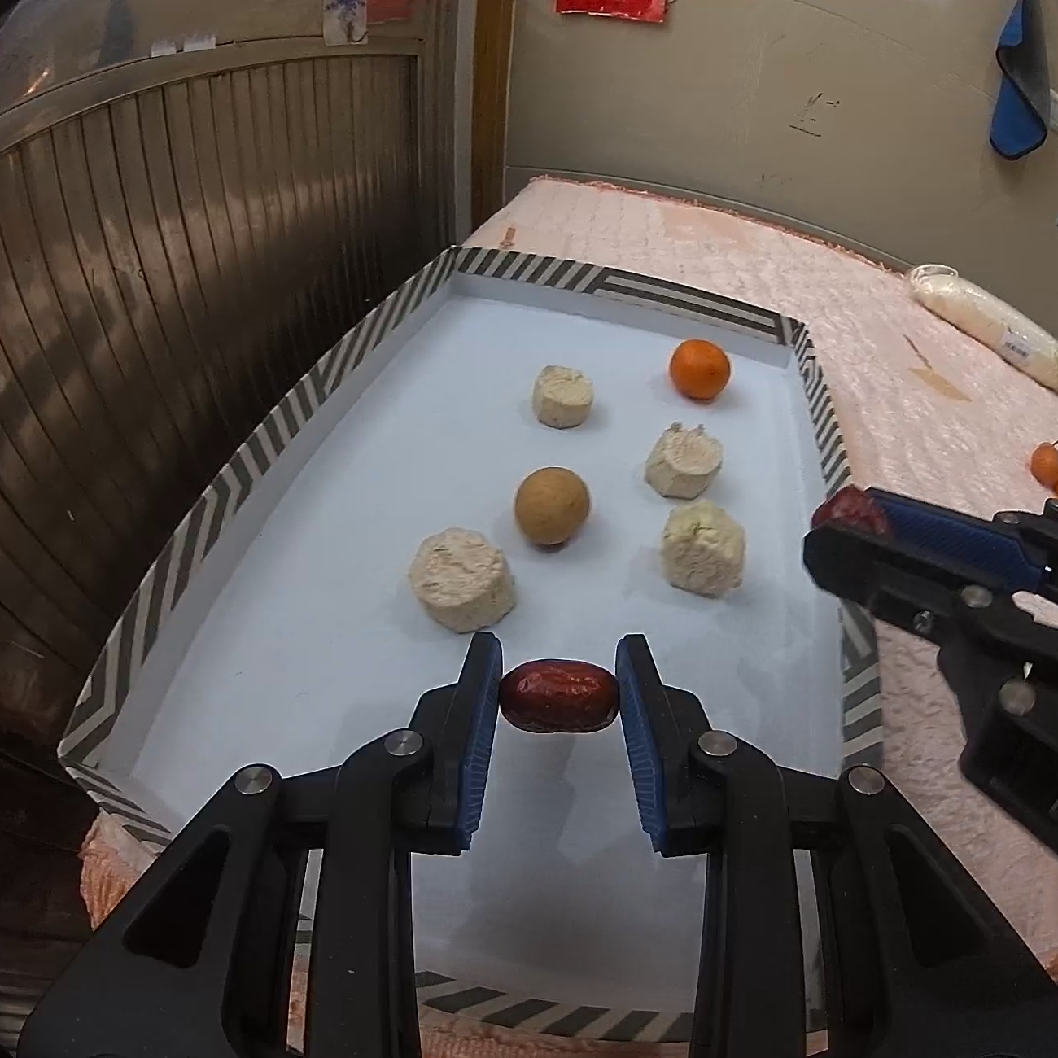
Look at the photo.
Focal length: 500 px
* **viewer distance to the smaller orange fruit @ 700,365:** 230 millimeters.
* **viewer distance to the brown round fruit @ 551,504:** 167 millimeters.
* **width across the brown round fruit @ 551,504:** 27 millimeters.
